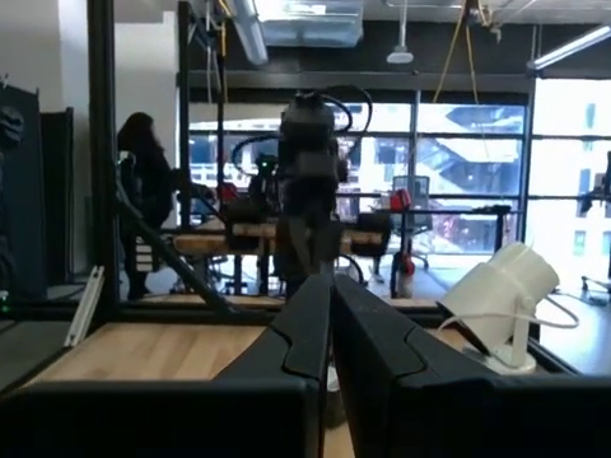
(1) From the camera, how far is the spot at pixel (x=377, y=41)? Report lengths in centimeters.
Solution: 437.5 centimeters
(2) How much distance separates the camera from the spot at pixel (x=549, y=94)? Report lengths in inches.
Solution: 170.8 inches
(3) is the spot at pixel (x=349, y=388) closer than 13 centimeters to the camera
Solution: Yes
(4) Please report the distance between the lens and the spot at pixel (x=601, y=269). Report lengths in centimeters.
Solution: 383.5 centimeters
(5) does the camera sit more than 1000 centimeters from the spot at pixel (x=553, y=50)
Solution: No
